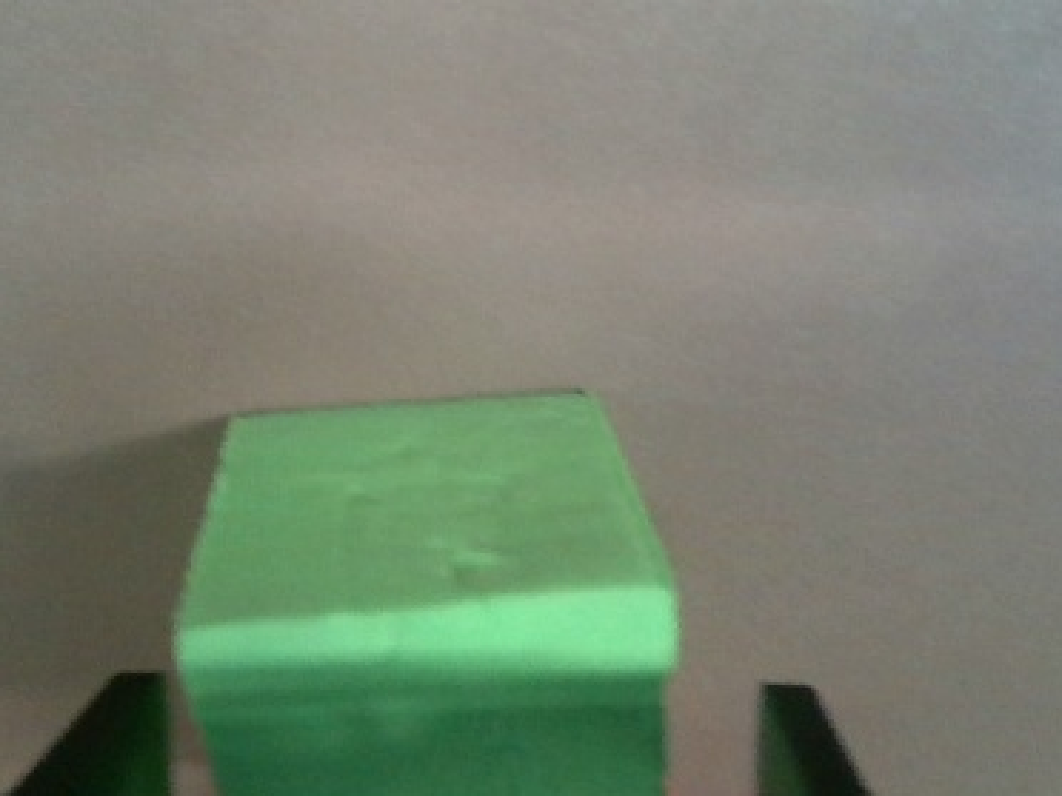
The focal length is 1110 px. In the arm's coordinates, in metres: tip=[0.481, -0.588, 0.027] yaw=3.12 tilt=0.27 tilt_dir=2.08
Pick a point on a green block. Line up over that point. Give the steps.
Green block: at (426, 631)
Spot straight below the gripper: (464, 749)
Offset right in the picture ≈ -0.006 m
Offset up in the picture ≈ 0.041 m
Picture right, in the arm's axes = (cos(yaw), sin(yaw)) = (cos(3.12), sin(3.12)) = (-1.000, 0.022)
Picture up, in the arm's axes = (-sin(yaw), cos(yaw)) = (-0.022, -1.000)
Move = offset right × picture right + offset up × picture up = -0.006 × (-1.000, 0.022) + 0.041 × (-0.022, -1.000) = (0.005, -0.041) m
New position = tip + move = (0.481, -0.588) + (0.005, -0.041) = (0.486, -0.629) m
Length of the move = √(0.005² + (-0.041)²) = 0.041 m
Lined up already (within 0.02 m)? 0.041 ≥ 0.02, so no
